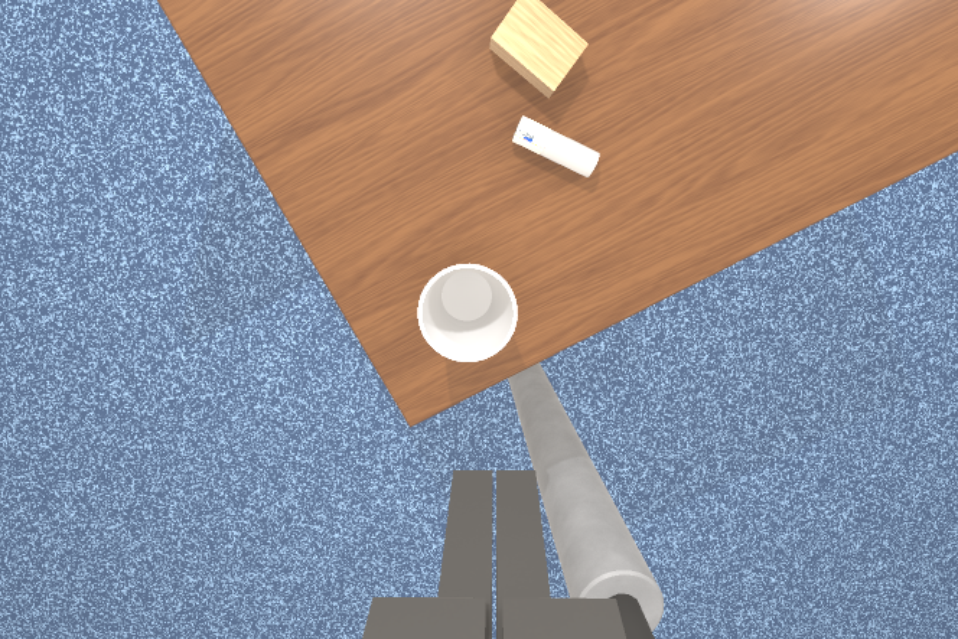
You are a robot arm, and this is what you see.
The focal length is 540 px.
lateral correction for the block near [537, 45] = right
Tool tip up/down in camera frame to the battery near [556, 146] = up
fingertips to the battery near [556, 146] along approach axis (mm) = 339
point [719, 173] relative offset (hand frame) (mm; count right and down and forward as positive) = (192, -57, 366)
